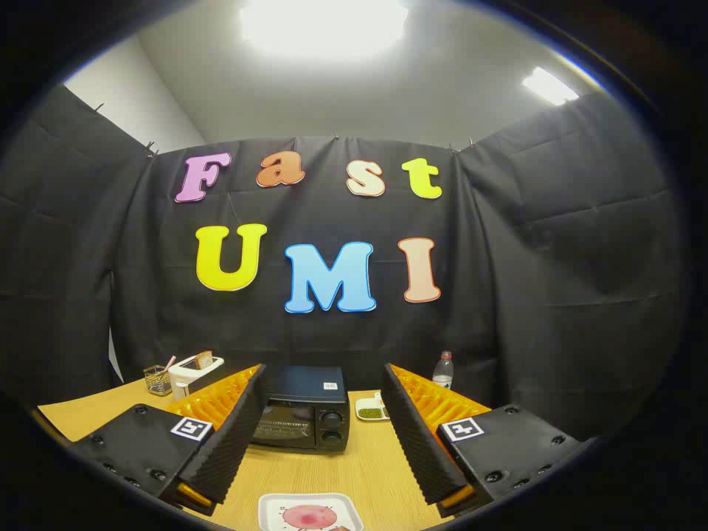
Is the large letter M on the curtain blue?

Yes, the letter M is blue.

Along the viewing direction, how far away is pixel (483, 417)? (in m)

0.065 metres

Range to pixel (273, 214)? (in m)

0.985 metres

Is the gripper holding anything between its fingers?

No, nothing is held between the gripper's fingers.

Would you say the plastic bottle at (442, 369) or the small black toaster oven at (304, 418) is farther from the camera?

the plastic bottle

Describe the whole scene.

A two-fingered gripper with orange inner parts reaches toward a light wooden table holding a black toaster oven, a bottle, a white appliance and a few other items. Behind the table, a black curtain displays colorful letters spelling "Fast UMI". Bright ceiling lights shine above, and the wide-angle view has dark, rounded edges.

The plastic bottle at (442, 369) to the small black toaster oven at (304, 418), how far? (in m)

0.434 metres

